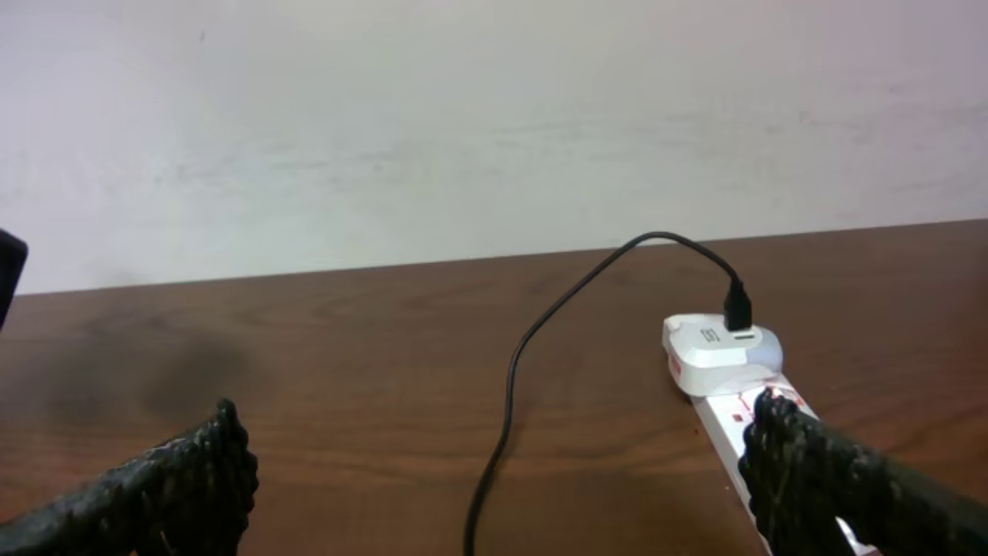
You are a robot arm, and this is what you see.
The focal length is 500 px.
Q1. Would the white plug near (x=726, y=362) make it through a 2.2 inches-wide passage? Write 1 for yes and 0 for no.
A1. 0

